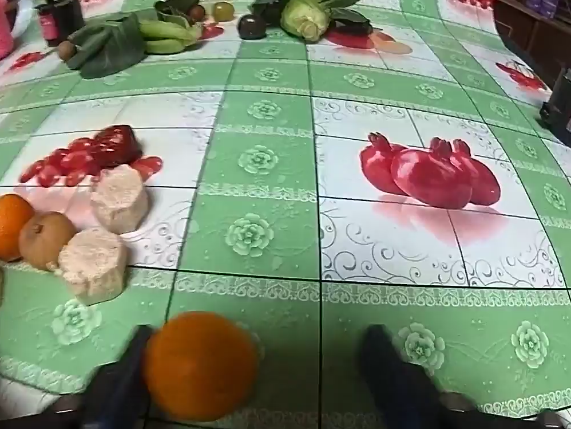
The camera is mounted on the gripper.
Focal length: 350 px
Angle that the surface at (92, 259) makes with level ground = 10°
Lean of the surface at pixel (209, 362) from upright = 67°
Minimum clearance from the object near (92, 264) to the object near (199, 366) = 0.040m
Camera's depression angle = 49°
